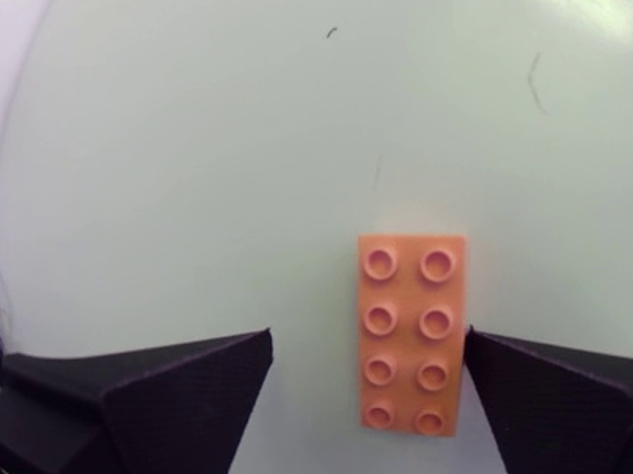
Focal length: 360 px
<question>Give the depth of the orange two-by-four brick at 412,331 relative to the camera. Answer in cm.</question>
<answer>10 cm.</answer>
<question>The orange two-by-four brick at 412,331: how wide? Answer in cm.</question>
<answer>3 cm.</answer>
